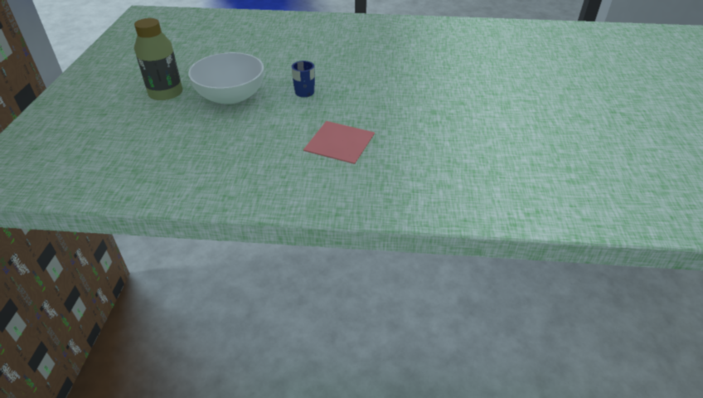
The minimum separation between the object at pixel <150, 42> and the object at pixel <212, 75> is 2.2 cm.
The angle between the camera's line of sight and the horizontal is 42 degrees.
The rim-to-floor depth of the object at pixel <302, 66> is 3.7 cm.
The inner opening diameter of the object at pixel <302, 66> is 2.6 cm.
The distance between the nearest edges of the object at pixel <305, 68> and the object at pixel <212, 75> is 3.7 cm.
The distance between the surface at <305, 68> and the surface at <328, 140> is 13.6 cm.
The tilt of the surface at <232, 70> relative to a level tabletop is 54 degrees.
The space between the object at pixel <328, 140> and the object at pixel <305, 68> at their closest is 6.6 cm.
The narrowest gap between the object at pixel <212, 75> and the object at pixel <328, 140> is 10.3 cm.
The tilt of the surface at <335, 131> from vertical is 90 degrees.
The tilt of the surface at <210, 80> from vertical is 44 degrees.
